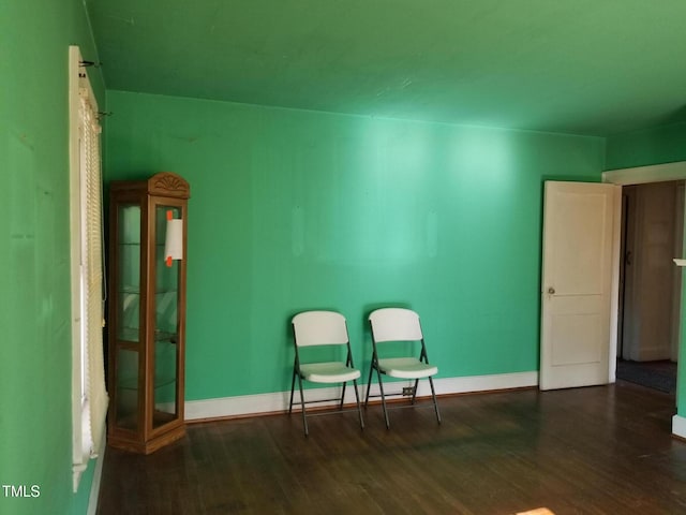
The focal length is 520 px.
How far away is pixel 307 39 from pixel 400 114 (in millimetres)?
1713

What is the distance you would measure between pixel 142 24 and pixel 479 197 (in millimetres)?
3179

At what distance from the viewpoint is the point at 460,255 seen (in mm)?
4676

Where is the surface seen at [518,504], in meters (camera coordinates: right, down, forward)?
(0.94, 1.33, 2.78)

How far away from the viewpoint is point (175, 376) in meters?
3.65

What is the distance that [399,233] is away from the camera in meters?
4.47

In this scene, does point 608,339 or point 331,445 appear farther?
point 608,339

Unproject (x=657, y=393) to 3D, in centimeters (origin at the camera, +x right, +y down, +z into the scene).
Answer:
(299, 129, 491)

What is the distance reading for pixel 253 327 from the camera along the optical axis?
4059mm

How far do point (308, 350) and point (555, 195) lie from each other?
107 inches

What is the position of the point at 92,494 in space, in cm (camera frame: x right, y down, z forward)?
(-126, 119, 259)

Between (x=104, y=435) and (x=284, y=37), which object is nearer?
(x=284, y=37)

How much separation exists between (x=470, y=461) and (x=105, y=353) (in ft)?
8.38

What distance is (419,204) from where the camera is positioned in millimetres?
4520

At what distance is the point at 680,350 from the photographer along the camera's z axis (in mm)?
3949

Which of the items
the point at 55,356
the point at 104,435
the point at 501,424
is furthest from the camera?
the point at 501,424

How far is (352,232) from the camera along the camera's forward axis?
14.1 feet

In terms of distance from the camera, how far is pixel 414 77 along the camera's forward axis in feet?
10.7

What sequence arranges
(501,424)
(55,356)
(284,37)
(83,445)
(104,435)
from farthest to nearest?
(501,424) → (104,435) → (284,37) → (83,445) → (55,356)

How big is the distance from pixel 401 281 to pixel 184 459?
7.29 ft

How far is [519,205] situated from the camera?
4.86m

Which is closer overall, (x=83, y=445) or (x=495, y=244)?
(x=83, y=445)

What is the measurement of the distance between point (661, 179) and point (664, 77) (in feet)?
5.65
